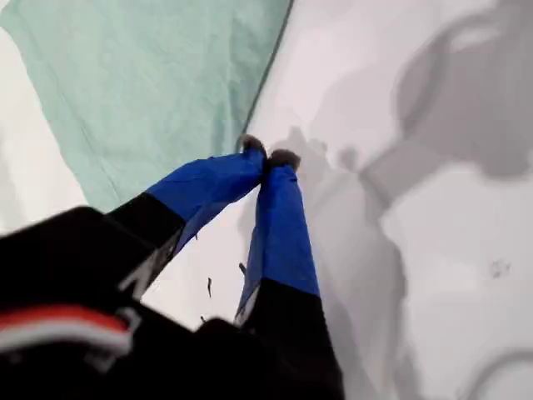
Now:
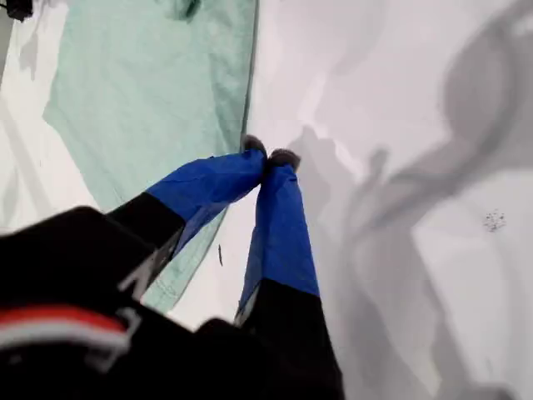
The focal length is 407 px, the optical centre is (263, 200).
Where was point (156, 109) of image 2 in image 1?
[159, 63]
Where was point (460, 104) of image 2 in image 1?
[491, 149]
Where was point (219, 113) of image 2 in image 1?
[231, 88]
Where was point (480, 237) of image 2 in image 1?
[480, 281]
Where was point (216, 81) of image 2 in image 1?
[235, 51]
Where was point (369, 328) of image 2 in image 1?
[351, 338]
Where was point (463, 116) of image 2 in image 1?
[492, 162]
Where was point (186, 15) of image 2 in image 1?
out of view
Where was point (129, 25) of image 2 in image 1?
out of view
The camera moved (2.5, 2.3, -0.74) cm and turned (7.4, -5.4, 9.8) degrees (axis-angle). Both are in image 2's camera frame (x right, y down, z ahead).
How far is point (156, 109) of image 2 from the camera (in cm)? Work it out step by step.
In image 1: (159, 63)
Lens distortion: small
Corrected for the turn = (159, 63) rotated by (-7.4, 5.4, -9.8) degrees = (185, 137)
Shift in x = 185 - 156 = 29 px
Pixels from centre = 185 - 263 = -78 px
Depth = (focal length * move right - pixels from centre * move ahead) / shift = (407 * 2.5 - (-78) * (-0.74)) / 29 = (1017.5 - 57.72) / 29 = 959.78 / 29 = 33.1 cm
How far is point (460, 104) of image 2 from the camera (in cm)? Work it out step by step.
In image 1: (491, 149)
Lens distortion: small
Corrected for the turn = (491, 149) rotated by (-7.4, 5.4, -9.8) degrees = (532, 157)
Shift in x = 532 - 460 = 72 px
Pixels from centre = 532 - 263 = 269 px
Depth = (focal length * move right - pixels from centre * move ahead) / shift = (407 * 2.5 - 269 * (-0.74)) / 72 = (1017.5 - (-199.06)) / 72 = 1216.56 / 72 = 16.9 cm
